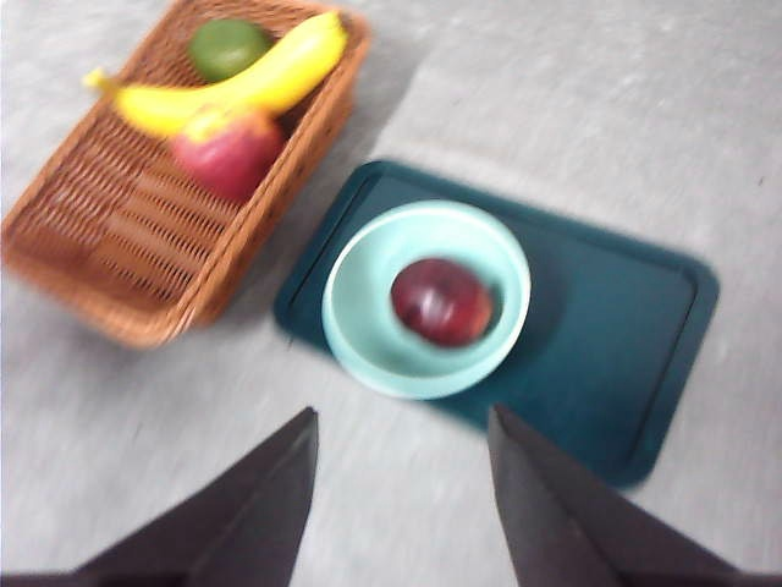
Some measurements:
Input: If a marble started at the basket @ (148, 256) and rolled straight toward the right edge of the photo, would it cross the photo's centre line?
Output: Yes
Input: If you were aiming the camera, would you swing it left or right to put the dark tray @ (595, 369) dead centre?
Output: Right
Input: On a crowded shelf, which would be easier to squeeze into a gap, the bowl @ (370, 341) or the plum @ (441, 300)?
Output: The plum
Input: Would the dark tray @ (595, 369) be right of centre in a horizontally flipped copy of this image?
Output: No
